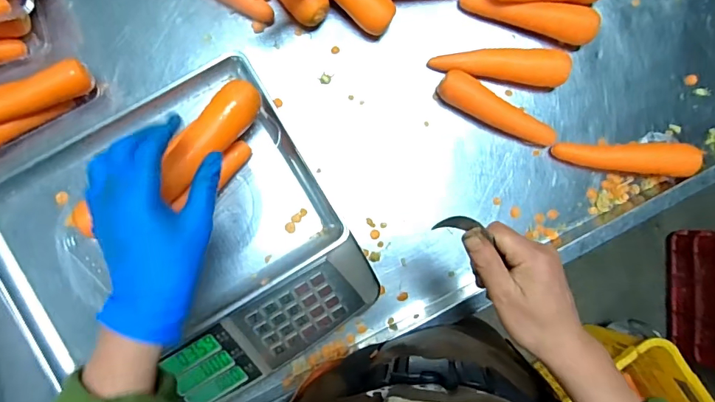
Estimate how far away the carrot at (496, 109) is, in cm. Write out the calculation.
Endpoints: (441, 80), (555, 143)
True size ≈ 17.9 cm
Size in pixels = √((555 − 441)² + (143 − 80)²) = 130 px
Focal length ≈ 440 px
Distance from the camera = focal length × true size ÷ size in pixels = 440 × 17.9 ÷ 130 = 60.6 cm
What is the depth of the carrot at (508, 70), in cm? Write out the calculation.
Endpoints: (428, 67), (572, 67)
True size ≈ 20.0 cm
Size in pixels = 572 − 428 = 144 px
Distance from the camera = focal length × true size ÷ size in pixels = 440 × 20.0 ÷ 144 = 61.1 cm
